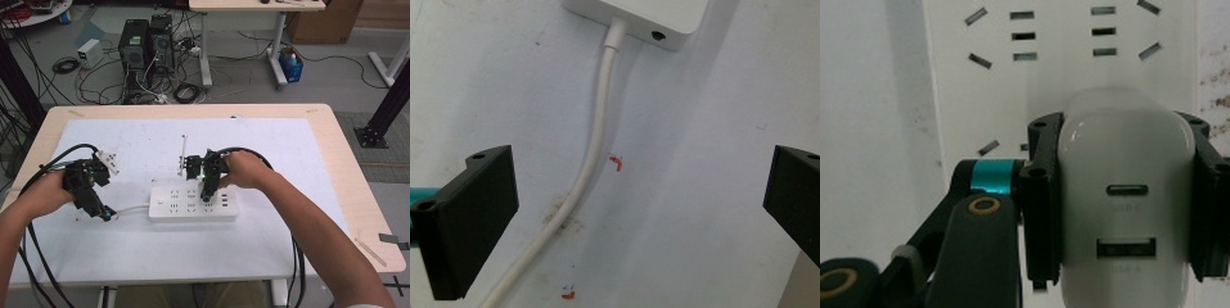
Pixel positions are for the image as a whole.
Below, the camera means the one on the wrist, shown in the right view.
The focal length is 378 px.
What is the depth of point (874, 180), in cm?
15.4
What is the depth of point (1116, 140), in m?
0.080
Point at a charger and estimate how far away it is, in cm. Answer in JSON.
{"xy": [1125, 218], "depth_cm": 8.4}
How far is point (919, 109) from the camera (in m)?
0.150
